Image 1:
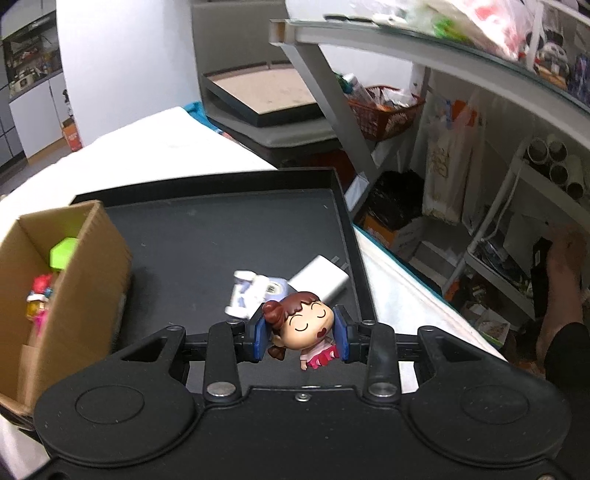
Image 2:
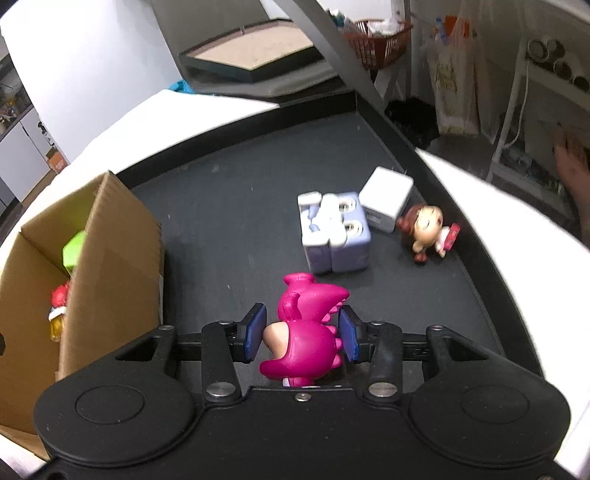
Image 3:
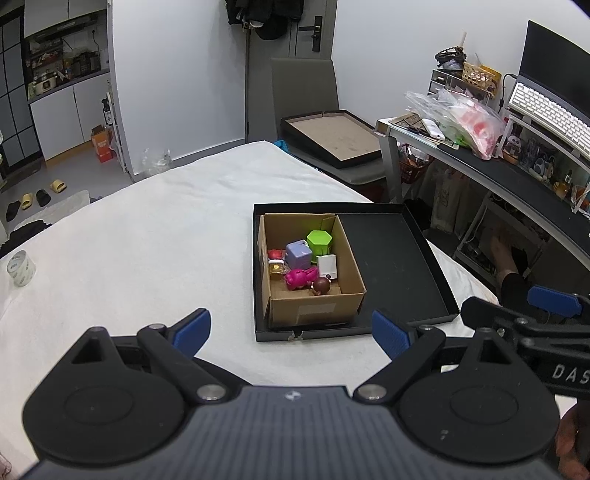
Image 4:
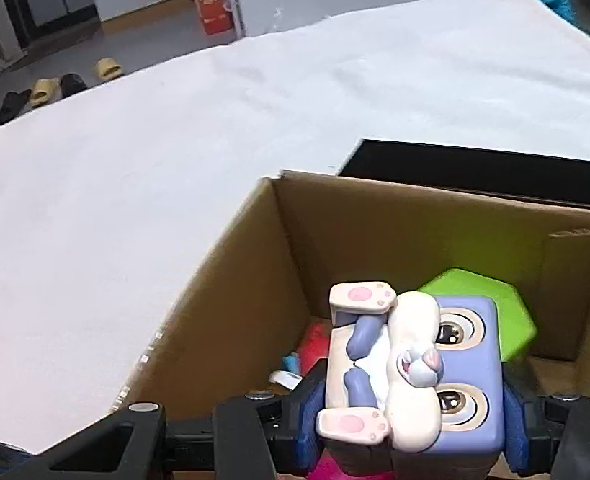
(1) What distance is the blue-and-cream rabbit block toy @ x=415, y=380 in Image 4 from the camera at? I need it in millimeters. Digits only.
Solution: 111
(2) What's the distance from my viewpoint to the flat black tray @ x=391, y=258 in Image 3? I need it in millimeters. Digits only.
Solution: 619
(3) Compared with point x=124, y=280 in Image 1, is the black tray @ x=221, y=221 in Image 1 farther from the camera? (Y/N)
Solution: Y
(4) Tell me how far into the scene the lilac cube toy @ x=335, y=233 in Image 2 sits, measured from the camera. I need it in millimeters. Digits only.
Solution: 179
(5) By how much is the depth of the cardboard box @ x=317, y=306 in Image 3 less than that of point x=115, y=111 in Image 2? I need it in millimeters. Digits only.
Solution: 756
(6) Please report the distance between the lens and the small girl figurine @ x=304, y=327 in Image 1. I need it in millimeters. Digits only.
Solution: 118
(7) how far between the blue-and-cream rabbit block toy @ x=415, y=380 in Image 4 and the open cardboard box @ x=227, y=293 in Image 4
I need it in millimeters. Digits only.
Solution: 123
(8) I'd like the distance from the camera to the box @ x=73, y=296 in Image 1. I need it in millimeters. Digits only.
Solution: 156
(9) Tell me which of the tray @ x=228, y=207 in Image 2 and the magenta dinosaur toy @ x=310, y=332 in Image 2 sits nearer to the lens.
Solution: magenta dinosaur toy
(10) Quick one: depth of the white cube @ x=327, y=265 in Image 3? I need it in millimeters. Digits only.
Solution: 539
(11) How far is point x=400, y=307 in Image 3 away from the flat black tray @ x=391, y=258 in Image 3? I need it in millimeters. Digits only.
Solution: 134
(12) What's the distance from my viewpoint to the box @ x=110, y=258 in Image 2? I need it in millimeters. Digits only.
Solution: 145
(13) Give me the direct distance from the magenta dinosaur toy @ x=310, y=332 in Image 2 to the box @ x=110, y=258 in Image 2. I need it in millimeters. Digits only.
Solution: 132
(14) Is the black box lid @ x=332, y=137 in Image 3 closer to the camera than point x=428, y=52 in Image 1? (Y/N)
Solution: N
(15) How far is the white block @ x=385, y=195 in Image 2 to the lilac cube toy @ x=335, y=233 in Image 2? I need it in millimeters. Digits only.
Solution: 67
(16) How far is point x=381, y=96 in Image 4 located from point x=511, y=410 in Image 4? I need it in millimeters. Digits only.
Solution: 438
